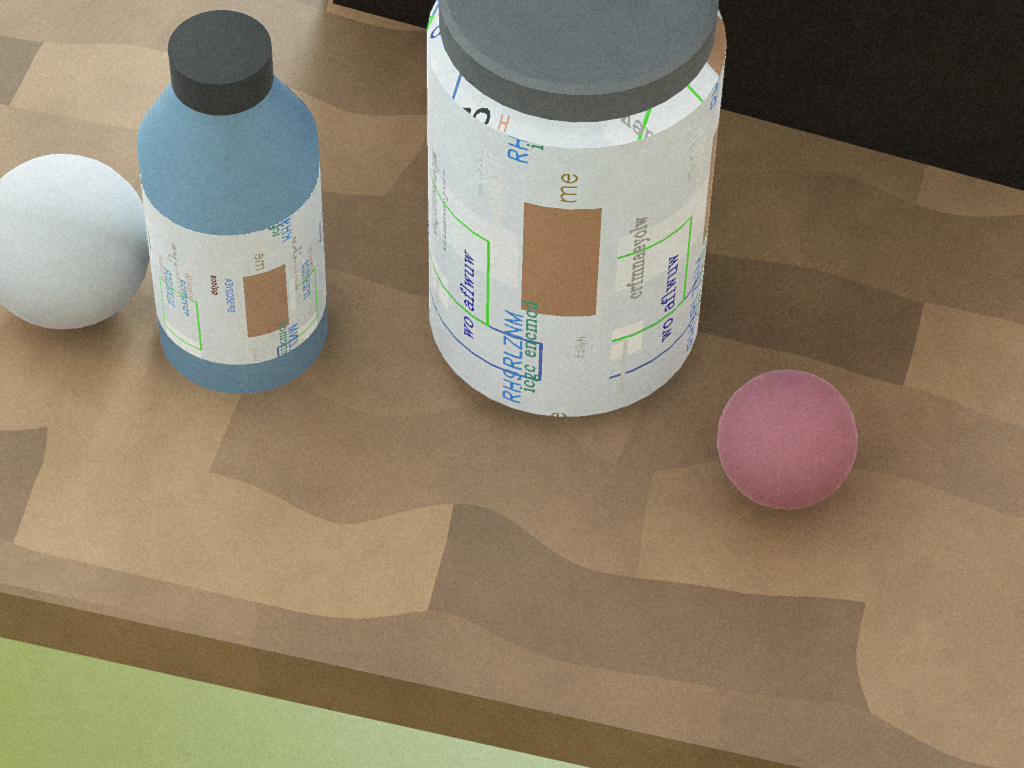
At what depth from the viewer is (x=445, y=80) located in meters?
0.867

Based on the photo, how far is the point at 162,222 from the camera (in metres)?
0.910

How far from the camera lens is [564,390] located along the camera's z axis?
3.087 feet

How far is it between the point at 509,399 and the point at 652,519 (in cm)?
6.0

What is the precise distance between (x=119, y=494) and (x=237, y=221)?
0.100 metres

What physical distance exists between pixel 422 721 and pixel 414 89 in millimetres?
241

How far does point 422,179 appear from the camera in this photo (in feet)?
3.346

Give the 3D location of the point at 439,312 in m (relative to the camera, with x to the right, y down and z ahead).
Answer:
(-0.023, -0.022, 0.952)

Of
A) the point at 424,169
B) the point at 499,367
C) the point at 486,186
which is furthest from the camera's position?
the point at 424,169

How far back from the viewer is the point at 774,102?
1031mm

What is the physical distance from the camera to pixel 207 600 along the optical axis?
914 mm

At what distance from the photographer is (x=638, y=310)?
91.8 cm

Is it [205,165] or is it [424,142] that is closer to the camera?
[205,165]

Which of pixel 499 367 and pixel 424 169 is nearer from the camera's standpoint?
pixel 499 367

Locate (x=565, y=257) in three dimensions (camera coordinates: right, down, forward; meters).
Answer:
(0.016, -0.037, 0.891)

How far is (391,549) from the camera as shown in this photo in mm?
926

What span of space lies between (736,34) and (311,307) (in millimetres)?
177

